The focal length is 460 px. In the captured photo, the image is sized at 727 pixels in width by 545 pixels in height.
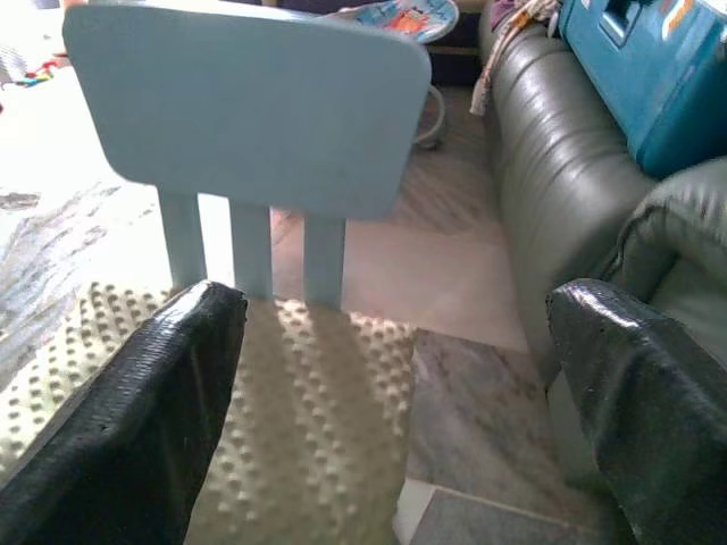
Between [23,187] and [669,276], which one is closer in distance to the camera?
[669,276]

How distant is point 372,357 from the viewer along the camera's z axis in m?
0.528

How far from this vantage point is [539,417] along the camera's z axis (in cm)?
85.7

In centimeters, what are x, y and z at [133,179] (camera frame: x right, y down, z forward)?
(-26.8, -10.4, 54.5)

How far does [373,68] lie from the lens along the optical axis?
0.423m

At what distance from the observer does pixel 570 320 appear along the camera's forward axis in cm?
9.2

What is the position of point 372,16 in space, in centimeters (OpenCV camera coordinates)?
(3.4, -80.4, 147.6)

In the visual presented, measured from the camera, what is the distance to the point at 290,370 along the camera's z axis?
505mm

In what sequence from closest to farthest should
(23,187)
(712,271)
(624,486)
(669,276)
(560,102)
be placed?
(624,486), (712,271), (669,276), (560,102), (23,187)

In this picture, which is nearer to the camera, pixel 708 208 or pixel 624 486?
pixel 624 486

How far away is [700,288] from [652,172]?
202mm

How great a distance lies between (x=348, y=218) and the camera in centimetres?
51.0

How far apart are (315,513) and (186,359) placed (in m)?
0.395

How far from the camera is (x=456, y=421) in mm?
851

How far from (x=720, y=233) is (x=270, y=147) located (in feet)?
1.381

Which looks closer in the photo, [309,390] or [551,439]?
[309,390]

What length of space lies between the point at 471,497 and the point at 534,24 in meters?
0.991

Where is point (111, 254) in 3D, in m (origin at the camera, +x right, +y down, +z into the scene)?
(-0.599, -0.032, 1.113)

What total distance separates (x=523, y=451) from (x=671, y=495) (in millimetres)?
841

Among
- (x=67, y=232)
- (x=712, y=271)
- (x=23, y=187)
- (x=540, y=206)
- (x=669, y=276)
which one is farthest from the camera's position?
(x=23, y=187)

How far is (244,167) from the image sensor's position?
0.504 m

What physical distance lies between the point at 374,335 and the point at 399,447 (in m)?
0.137

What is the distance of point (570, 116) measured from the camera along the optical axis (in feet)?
2.494
